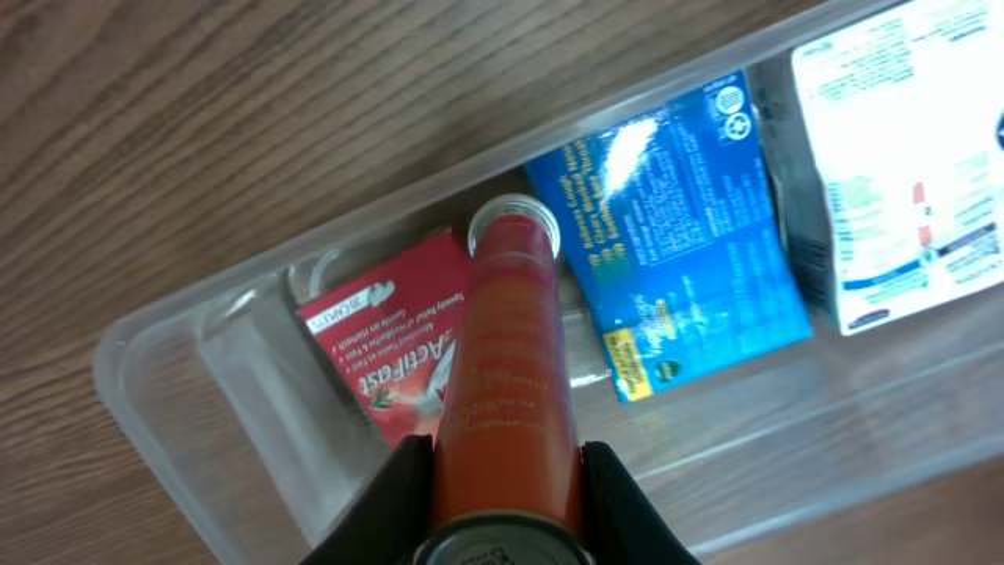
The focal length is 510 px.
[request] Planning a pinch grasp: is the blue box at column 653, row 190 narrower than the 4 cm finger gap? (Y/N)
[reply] N
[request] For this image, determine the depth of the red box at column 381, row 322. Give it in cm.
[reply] 20.8 cm
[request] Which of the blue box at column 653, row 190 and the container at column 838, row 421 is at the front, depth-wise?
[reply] The blue box
